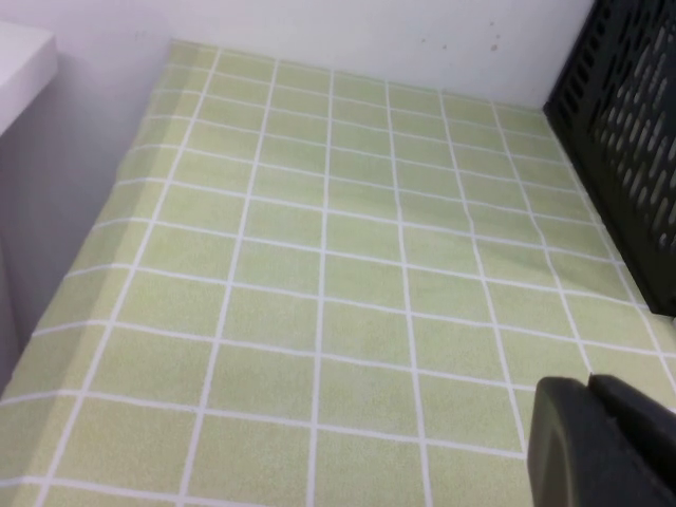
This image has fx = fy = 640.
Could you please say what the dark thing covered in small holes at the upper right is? It looks like a black perforated panel or mesh.
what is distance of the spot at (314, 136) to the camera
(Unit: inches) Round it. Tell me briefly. That's 19 in.
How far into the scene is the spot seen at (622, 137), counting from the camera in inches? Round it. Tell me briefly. About 18 in from the camera.
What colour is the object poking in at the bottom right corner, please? It is dark grey, close to black.
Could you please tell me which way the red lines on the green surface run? The lines are white, not red.
